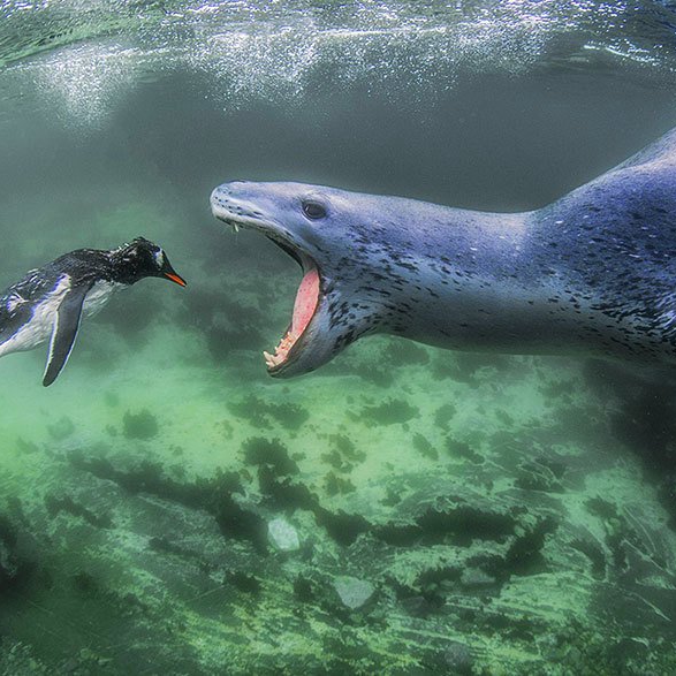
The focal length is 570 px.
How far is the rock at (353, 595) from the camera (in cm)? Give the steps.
Edge pixels: (334, 589), (374, 589)
True size ~ 26.4 cm
Size in the image = 374 - 334 = 40 px
Depth = focal length * true size / size in the image = 570 * 26.4 / 40 = 376.2 cm
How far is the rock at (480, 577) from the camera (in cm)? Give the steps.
Edge pixels: (460, 579), (496, 579)
True size ~ 24.1 cm
Size in the image = 496 - 460 = 36 px
Depth = focal length * true size / size in the image = 570 * 24.1 / 36 = 381.6 cm
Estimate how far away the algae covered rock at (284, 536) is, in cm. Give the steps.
Edge pixels: (284, 517), (284, 551)
True size ~ 25.1 cm
Size in the image = 551 - 517 = 34 px
Depth = focal length * true size / size in the image = 570 * 25.1 / 34 = 420.8 cm
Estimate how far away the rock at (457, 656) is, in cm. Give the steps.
Edge pixels: (459, 643), (459, 675)
True size ~ 19.6 cm
Size in the image = 675 - 643 = 32 px
Depth = focal length * true size / size in the image = 570 * 19.6 / 32 = 349.1 cm
